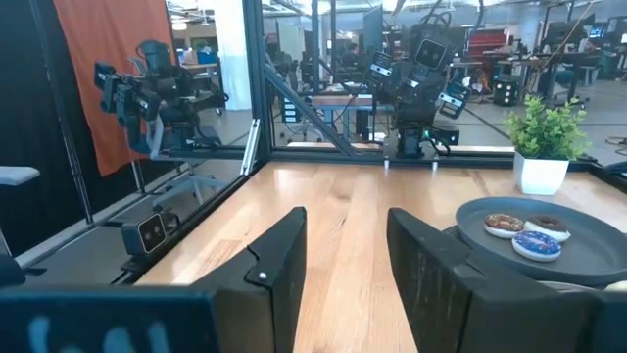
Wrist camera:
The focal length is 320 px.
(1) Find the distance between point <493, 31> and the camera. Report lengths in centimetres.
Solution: 370.2 cm
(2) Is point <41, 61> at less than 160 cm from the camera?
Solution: no
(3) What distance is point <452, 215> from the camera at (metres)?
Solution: 0.518 m
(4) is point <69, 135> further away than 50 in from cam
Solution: yes
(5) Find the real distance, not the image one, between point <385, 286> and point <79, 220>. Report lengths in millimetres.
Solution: 2894 mm
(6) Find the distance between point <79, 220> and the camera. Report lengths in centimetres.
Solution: 250.8 cm
